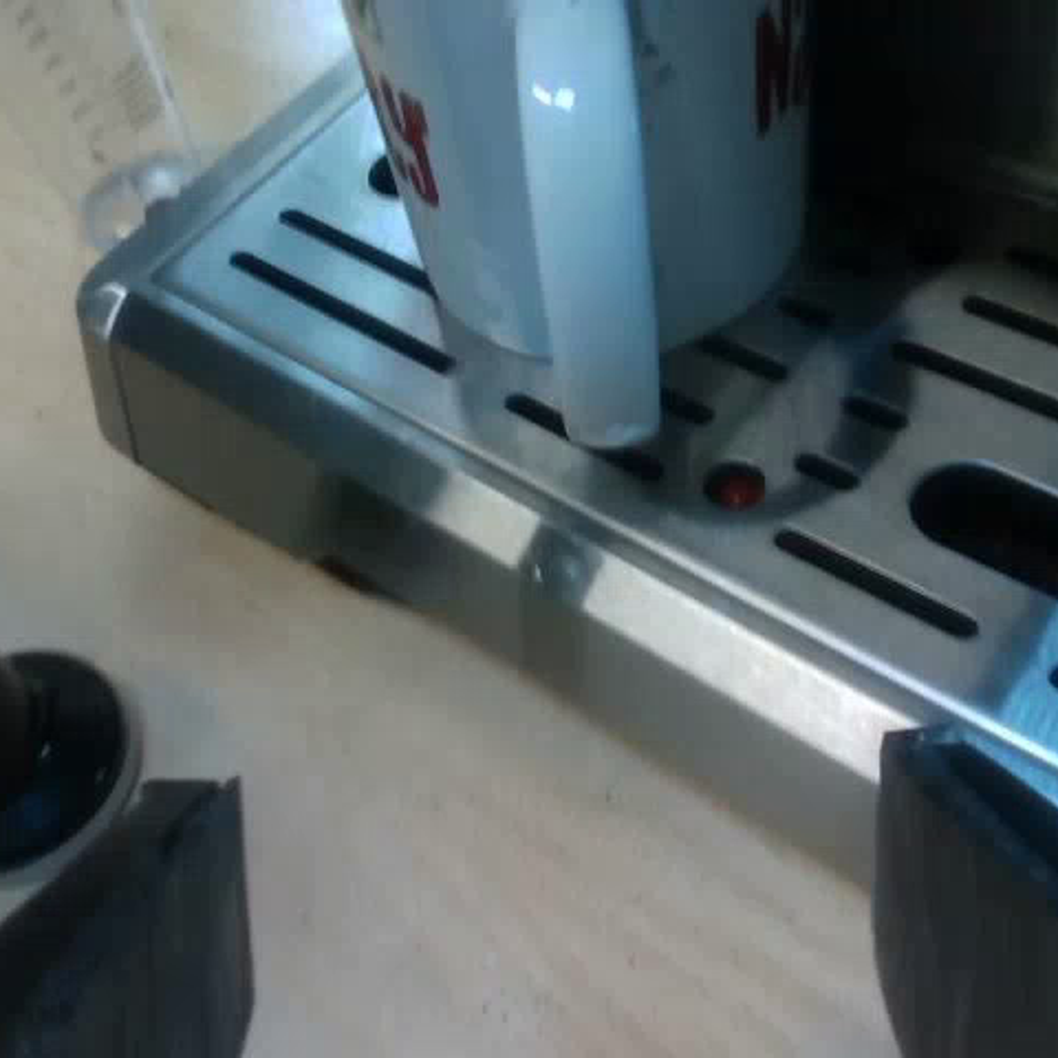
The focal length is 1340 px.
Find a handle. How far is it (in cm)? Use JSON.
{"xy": [578, 104], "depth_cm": 17.8}
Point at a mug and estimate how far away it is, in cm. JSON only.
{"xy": [598, 155], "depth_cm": 18.0}
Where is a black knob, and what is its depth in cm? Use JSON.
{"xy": [12, 743], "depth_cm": 27.3}
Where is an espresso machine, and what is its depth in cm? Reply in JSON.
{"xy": [922, 501], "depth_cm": 23.2}
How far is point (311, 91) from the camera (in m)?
0.318
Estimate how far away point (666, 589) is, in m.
0.231
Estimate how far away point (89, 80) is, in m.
0.354
